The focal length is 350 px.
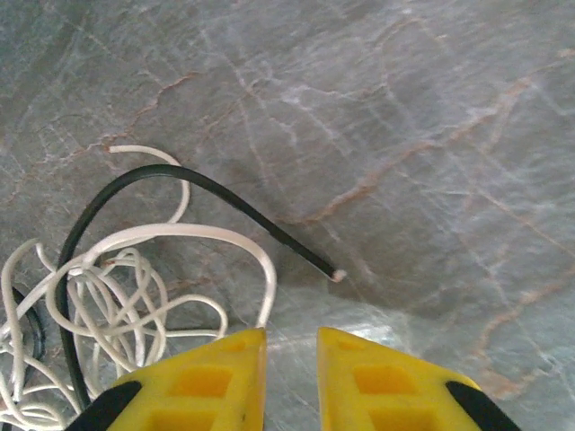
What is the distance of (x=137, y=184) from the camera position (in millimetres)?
116

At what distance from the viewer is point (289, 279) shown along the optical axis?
0.110 m

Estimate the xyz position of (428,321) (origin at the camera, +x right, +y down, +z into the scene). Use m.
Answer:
(0.040, 0.032, 0.102)

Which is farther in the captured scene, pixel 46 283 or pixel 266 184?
pixel 46 283

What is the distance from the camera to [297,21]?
0.093m

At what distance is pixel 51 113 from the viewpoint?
118 mm

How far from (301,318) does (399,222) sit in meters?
0.044

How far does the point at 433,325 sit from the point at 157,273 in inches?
3.57

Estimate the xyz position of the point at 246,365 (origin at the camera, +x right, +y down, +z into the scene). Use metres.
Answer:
(-0.009, 0.030, 0.070)

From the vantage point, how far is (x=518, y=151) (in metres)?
0.087

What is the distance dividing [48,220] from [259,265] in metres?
0.082

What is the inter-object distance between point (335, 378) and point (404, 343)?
48 mm

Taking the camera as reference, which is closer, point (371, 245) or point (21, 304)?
point (371, 245)

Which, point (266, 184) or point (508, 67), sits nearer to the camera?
point (508, 67)

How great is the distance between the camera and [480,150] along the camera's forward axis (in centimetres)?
8.9

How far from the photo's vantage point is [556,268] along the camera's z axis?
91mm

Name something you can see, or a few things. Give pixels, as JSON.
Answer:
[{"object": "black strand", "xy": [212, 186]}]

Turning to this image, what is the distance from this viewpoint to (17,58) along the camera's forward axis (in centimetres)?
11.6
